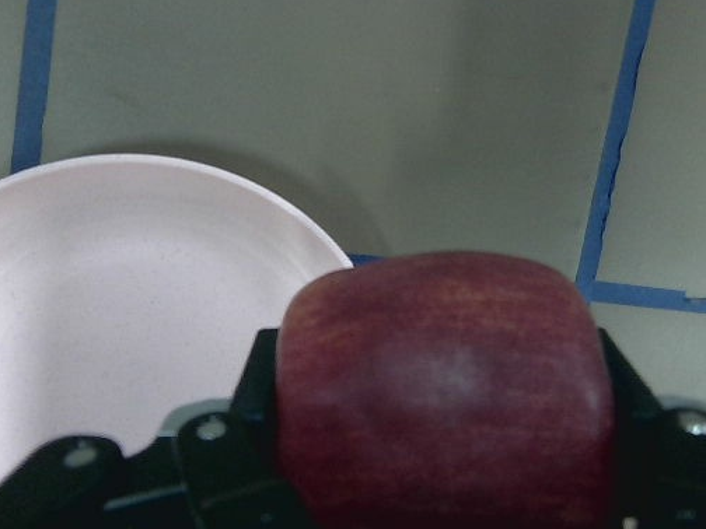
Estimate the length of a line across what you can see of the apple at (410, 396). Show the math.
Actual span ≈ 6.2 cm
Edges: (276, 396), (611, 396)
Span in pixels = 611 − 276 = 335 px
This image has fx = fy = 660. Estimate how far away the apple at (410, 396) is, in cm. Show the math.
Distance from the camera = focal length × actual span / span in pixels = 660 × 6.2 / 335 = 12.2 cm
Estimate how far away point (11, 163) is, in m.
0.247
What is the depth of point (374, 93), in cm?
26.9
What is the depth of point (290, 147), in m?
0.266
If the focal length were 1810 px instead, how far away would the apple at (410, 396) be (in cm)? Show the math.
Distance from the camera = focal length × actual span / span in pixels = 1810 × 6.2 / 335 = 33.5 cm
